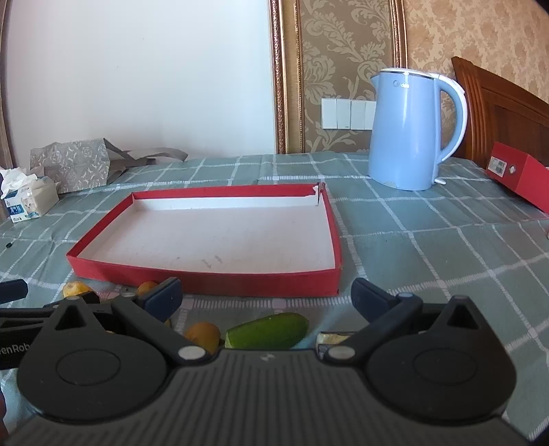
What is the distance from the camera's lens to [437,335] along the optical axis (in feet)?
0.179

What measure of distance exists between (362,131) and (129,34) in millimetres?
832

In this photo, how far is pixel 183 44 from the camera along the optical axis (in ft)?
2.098

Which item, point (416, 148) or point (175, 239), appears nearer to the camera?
point (175, 239)

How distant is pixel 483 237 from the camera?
0.926ft

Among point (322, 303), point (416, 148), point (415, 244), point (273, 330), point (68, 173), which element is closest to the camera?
point (273, 330)

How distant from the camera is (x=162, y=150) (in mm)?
615

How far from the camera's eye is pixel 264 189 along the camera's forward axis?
0.381 meters

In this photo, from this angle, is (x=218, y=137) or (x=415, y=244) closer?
(x=415, y=244)

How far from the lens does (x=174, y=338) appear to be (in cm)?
6.2

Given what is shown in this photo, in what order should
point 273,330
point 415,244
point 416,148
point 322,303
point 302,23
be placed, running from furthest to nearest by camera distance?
point 302,23 → point 416,148 → point 415,244 → point 322,303 → point 273,330

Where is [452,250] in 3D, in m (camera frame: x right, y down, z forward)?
(0.244, 0.044, 0.269)

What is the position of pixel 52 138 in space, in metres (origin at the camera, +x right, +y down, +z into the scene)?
(-0.886, -0.328, 0.746)

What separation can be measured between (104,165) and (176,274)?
0.460m

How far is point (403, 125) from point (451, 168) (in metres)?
0.283

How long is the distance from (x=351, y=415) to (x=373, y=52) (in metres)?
0.805

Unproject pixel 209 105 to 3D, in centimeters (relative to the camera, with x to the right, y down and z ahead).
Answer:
(-17.8, -35.0, 74.0)

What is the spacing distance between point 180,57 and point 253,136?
1.176 feet

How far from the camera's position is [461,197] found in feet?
1.312

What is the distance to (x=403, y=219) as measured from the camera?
346mm

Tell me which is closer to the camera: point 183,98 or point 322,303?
point 322,303

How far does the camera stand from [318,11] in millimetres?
528

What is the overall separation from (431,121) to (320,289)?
391 mm
